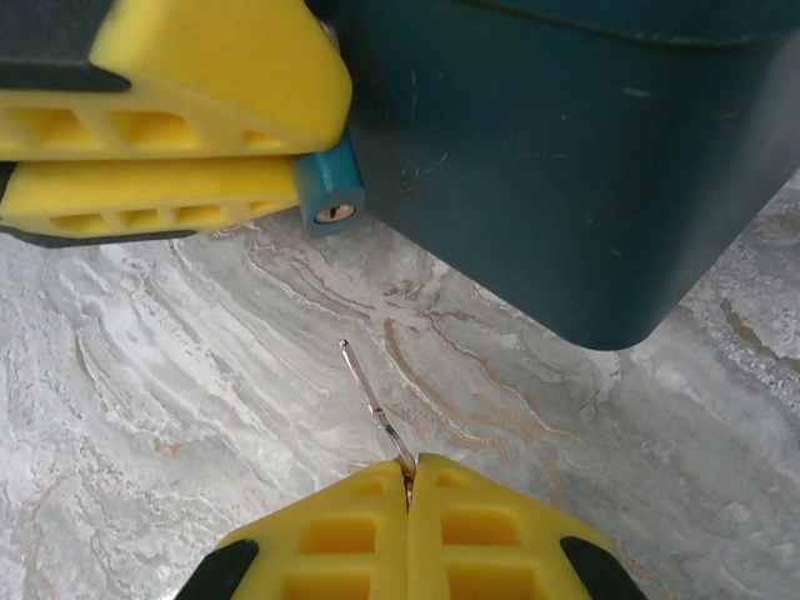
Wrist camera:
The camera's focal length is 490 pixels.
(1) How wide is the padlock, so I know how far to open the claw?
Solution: I'd estimate 1.2 cm.
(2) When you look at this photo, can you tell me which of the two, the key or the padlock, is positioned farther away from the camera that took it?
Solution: The key lies farther out.
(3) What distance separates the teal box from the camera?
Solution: Depth: 7.1 cm.
